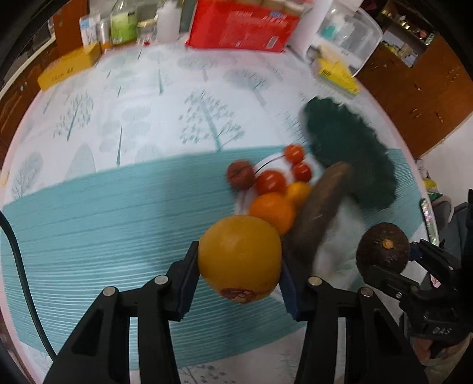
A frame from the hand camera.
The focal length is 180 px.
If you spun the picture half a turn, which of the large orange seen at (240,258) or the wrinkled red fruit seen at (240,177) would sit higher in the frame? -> The large orange
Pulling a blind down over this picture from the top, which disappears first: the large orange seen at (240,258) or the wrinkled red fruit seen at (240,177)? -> The wrinkled red fruit
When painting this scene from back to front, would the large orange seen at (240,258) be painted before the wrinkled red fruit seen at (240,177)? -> No
